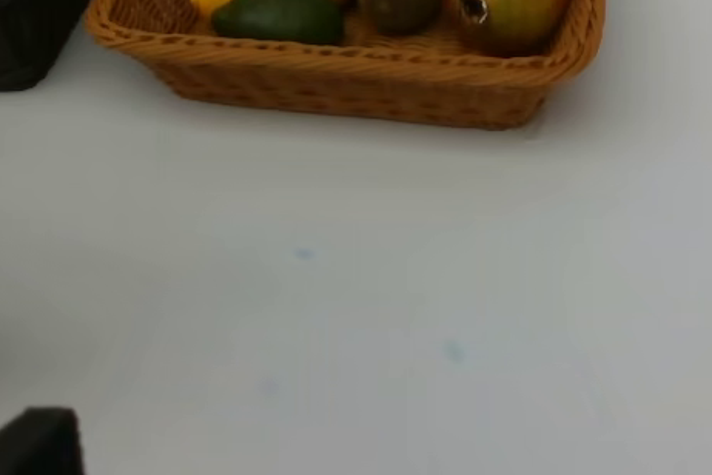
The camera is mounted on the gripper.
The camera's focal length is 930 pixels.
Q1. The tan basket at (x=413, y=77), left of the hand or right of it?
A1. right

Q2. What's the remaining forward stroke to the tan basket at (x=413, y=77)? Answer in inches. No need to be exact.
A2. 16

